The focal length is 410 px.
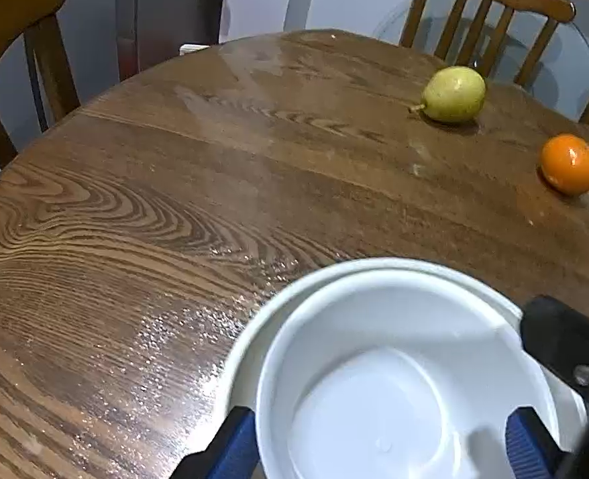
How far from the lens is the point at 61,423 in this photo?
0.159m

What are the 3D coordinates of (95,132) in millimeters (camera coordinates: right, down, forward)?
(-170, -93, 310)

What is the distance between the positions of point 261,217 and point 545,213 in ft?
0.760

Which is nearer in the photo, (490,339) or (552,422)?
(552,422)

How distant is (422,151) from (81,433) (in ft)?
1.030

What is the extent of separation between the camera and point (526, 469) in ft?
0.261

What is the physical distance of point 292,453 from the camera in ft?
0.452

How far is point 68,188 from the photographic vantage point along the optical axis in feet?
0.862

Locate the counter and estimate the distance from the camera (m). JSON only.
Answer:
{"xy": [119, 218], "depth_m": 0.247}

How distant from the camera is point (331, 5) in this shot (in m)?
1.238

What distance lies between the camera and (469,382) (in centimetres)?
15.3

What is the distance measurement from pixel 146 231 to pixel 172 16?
1093mm

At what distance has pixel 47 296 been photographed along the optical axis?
20.5 cm

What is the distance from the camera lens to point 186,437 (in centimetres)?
16.3

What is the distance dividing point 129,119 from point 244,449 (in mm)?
304

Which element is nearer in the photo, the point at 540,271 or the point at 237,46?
the point at 540,271

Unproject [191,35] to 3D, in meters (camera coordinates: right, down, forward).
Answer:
(-0.366, -0.669, 1.211)

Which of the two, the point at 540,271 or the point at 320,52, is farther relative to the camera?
the point at 320,52
